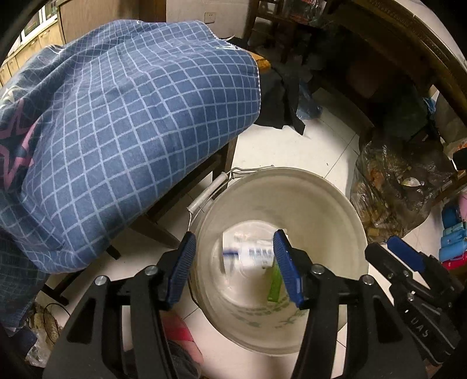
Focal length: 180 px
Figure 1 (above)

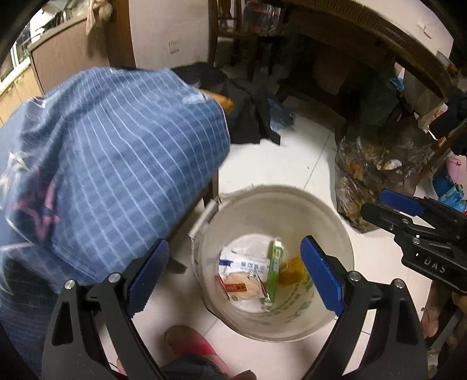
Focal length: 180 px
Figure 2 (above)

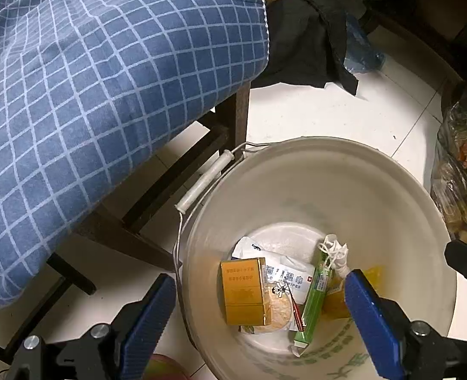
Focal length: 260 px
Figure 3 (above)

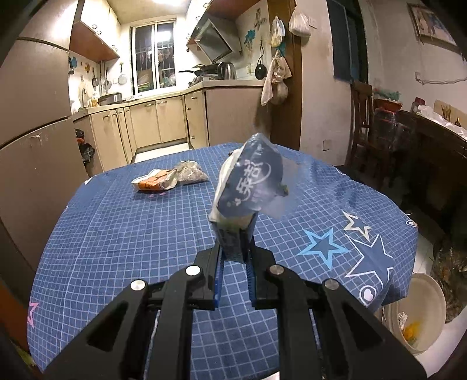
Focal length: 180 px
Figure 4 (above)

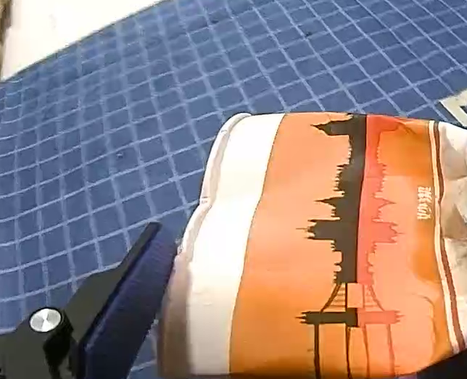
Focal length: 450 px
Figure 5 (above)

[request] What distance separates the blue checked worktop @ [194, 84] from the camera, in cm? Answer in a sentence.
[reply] The blue checked worktop @ [194, 84] appears at a camera distance of 20.6 centimeters.
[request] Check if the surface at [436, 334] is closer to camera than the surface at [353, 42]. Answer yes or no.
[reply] yes
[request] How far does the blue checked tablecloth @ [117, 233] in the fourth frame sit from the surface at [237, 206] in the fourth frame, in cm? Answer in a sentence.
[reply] The distance separating the surface at [237, 206] in the fourth frame and the blue checked tablecloth @ [117, 233] in the fourth frame is roughly 26.5 centimeters.
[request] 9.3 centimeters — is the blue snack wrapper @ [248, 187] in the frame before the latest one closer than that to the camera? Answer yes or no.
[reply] yes
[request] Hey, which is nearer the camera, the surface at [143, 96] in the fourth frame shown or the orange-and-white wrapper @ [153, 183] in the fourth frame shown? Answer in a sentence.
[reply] Of the surface at [143, 96] in the fourth frame shown and the orange-and-white wrapper @ [153, 183] in the fourth frame shown, the lower depth value goes to the orange-and-white wrapper @ [153, 183] in the fourth frame shown.
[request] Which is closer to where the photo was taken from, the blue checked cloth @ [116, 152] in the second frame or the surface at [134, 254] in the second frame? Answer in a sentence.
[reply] Weighing the blue checked cloth @ [116, 152] in the second frame against the surface at [134, 254] in the second frame for camera distance, the nearer is the surface at [134, 254] in the second frame.
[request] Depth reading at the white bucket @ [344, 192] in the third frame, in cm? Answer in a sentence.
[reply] The white bucket @ [344, 192] in the third frame has a depth from the camera of 29.6 centimeters.
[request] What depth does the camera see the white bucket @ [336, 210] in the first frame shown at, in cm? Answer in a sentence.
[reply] Along the camera's viewing axis, the white bucket @ [336, 210] in the first frame shown is 25.7 centimeters out.
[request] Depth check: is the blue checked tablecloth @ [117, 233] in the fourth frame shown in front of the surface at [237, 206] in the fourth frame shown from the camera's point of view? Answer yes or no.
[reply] no
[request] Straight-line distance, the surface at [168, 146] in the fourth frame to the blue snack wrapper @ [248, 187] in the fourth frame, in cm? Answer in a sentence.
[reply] As the crow flies, the surface at [168, 146] in the fourth frame to the blue snack wrapper @ [248, 187] in the fourth frame is 271.4 centimeters.
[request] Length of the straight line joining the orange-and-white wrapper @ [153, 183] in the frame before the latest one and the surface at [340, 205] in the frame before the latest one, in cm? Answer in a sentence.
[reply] The real-world distance between the orange-and-white wrapper @ [153, 183] in the frame before the latest one and the surface at [340, 205] in the frame before the latest one is approximately 36.6 centimeters.
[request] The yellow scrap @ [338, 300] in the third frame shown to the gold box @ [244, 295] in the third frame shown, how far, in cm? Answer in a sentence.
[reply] The direct distance between the yellow scrap @ [338, 300] in the third frame shown and the gold box @ [244, 295] in the third frame shown works out to 13.5 centimeters.
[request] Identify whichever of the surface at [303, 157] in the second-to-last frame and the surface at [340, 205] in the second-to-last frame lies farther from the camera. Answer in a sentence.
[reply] Between the surface at [340, 205] in the second-to-last frame and the surface at [303, 157] in the second-to-last frame, the one that lies farther from the camera is the surface at [303, 157] in the second-to-last frame.
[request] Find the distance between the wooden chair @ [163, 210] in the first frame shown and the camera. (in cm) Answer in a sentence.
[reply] The z-distance from the camera to the wooden chair @ [163, 210] in the first frame shown is 28.4 centimeters.
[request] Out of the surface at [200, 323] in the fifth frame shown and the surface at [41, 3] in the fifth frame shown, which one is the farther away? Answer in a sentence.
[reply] Of the surface at [200, 323] in the fifth frame shown and the surface at [41, 3] in the fifth frame shown, the one farther from the camera is the surface at [41, 3] in the fifth frame shown.
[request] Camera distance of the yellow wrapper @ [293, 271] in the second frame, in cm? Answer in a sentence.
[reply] The camera is separated from the yellow wrapper @ [293, 271] in the second frame by 36.9 centimeters.
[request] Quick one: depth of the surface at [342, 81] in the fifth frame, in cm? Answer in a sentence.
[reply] The range from the camera to the surface at [342, 81] in the fifth frame is 18.5 centimeters.
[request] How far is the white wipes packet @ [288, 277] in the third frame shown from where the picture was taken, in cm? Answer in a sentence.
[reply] The range from the camera to the white wipes packet @ [288, 277] in the third frame shown is 35.7 centimeters.
